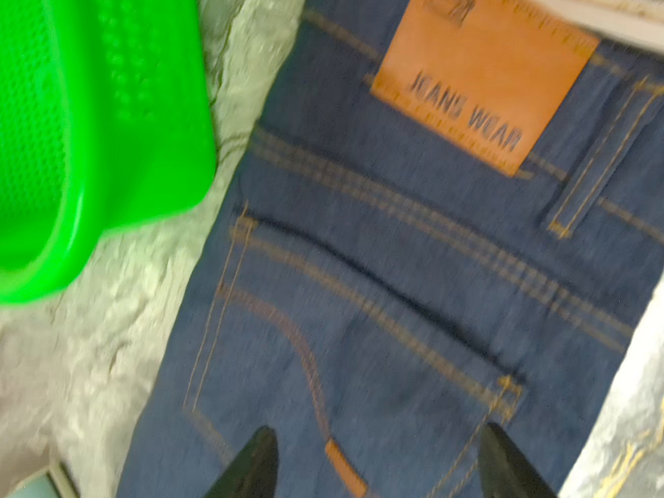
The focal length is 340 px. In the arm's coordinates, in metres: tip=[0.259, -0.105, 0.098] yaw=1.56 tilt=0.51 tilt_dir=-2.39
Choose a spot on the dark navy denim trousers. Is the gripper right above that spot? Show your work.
Dark navy denim trousers: pixel (414, 295)
Where the gripper would land: (439, 348)
Gap right in the picture ≈ -0.014 m
Gap up in the picture ≈ 0.023 m
Picture right, in the arm's axes = (cos(yaw), sin(yaw)) = (cos(1.56), sin(1.56)) = (0.011, 1.000)
Picture up, in the arm's axes = (-sin(yaw), cos(yaw)) = (-1.000, 0.011)
Move = gap right × picture right + gap up × picture up = -0.014 × (0.011, 1.000) + 0.023 × (-1.000, 0.011) = (-0.023, -0.014) m
Goal = tip + move = (0.259, -0.105) + (-0.023, -0.014) = (0.236, -0.119) m
Length of the move = √((-0.023)² + (-0.014)²) = 0.027 m
Lined up (within 0.02 m)? 0.027 ≥ 0.02, so no
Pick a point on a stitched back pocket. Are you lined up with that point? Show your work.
Stitched back pocket: pixel (319, 359)
Where the gripper would land: (439, 348)
Gap right in the picture ≈ -0.067 m
Gap up in the picture ≈ -0.015 m
Picture right, in the arm's axes = (cos(yaw), sin(yaw)) = (cos(1.56), sin(1.56)) = (0.011, 1.000)
Picture up, in the arm's axes = (-sin(yaw), cos(yaw)) = (-1.000, 0.011)
Move = gap right × picture right + gap up × picture up = -0.067 × (0.011, 1.000) + (-0.015) × (-1.000, 0.011) = (0.014, -0.067) m
Goal = tip + move = (0.259, -0.105) + (0.014, -0.067) = (0.273, -0.172) m
Length of the move = √(0.014² + (-0.067)²) = 0.068 m
Lined up (within 0.02 m)? 0.068 ≥ 0.02, so no
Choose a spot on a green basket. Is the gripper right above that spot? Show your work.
Green basket: pixel (98, 153)
Where the gripper would land: (439, 348)
Gap right in the picture ≈ -0.108 m
Gap up in the picture ≈ 0.080 m
Picture right, in the arm's axes = (cos(yaw), sin(yaw)) = (cos(1.56), sin(1.56)) = (0.011, 1.000)
Picture up, in the arm's axes = (-sin(yaw), cos(yaw)) = (-1.000, 0.011)
Move = gap right × picture right + gap up × picture up = -0.108 × (0.011, 1.000) + 0.080 × (-1.000, 0.011) = (-0.081, -0.107) m
Goal = tip + move = (0.259, -0.105) + (-0.081, -0.107) = (0.178, -0.212) m
Length of the move = √((-0.081)² + (-0.107)²) = 0.134 m
Lined up (within 0.02 m)? 0.134 ≥ 0.02, so no
